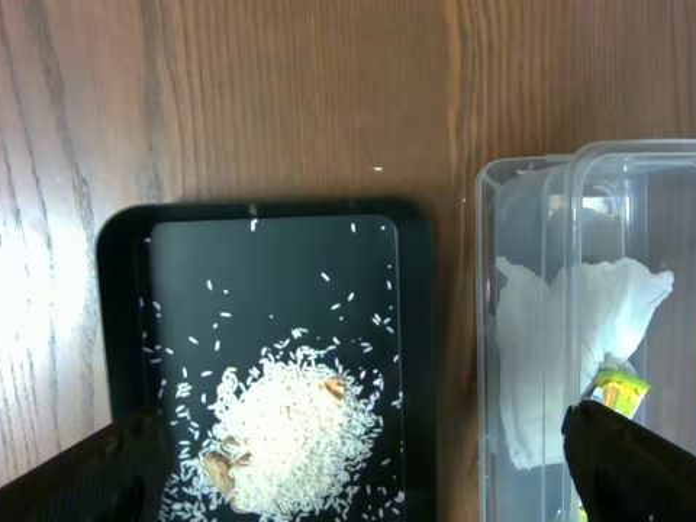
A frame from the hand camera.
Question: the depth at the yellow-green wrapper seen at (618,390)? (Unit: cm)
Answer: It's roughly 33.9 centimetres from the lens.

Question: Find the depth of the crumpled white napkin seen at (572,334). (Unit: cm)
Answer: Roughly 25.4 centimetres from the viewpoint.

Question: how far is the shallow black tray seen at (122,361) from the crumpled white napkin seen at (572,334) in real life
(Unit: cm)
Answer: They're about 26.3 centimetres apart.

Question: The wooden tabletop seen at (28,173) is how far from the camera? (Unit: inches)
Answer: Depth: 11.1 inches.

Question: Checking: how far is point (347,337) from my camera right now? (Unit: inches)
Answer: 12.8 inches, roughly.

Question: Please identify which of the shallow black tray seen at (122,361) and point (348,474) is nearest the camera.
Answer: Should be the shallow black tray seen at (122,361).

